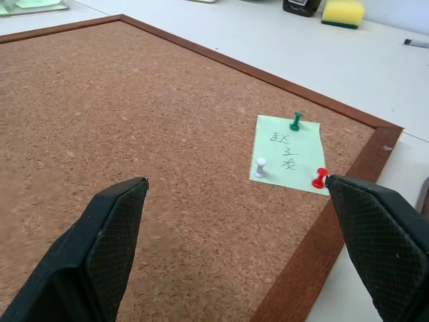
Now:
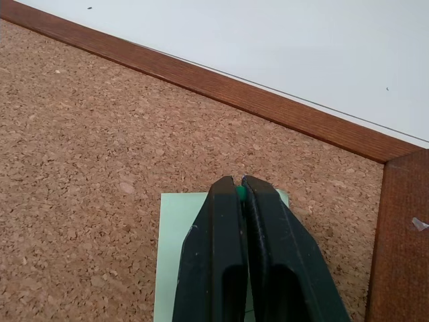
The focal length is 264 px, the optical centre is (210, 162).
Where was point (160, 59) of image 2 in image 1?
[259, 71]
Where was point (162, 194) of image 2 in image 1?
[259, 115]
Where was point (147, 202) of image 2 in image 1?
[251, 116]
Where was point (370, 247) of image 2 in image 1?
[358, 151]
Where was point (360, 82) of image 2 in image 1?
[374, 103]
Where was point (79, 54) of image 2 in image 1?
[216, 63]
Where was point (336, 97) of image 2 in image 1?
[357, 106]
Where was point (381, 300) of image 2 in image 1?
[358, 165]
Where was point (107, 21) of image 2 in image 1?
[227, 54]
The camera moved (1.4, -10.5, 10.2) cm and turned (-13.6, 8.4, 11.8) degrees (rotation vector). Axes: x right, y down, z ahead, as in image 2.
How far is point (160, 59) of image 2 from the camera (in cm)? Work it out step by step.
Match in image 1: (259, 71)
Lens distortion: small
Corrected for the turn = (259, 71) rotated by (13.6, -8.4, -11.8) degrees = (195, -10)
Shift in y = -10 - 59 = -69 px
Pixels from centre = -10 - 162 = -172 px
Depth = (focal length · move down - pixels from centre · move ahead) / shift = (264 · (-10.5) - (-172) · 10.2) / (-69) = (-2772 - (-1754.4)) / (-69) = -1017.6 / (-69) = 14.7 cm
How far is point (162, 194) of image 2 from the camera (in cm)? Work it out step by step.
Match in image 1: (259, 115)
Lens distortion: small
Corrected for the turn = (259, 115) rotated by (13.6, -8.4, -11.8) degrees = (204, 42)
Shift in y = 42 - 194 = -152 px
Pixels from centre = 42 - 162 = -120 px
Depth = (focal length · move down - pixels from centre · move ahead) / shift = (264 · (-10.5) - (-120) · 10.2) / (-152) = (-2772 - (-1224)) / (-152) = -1548 / (-152) = 10.2 cm
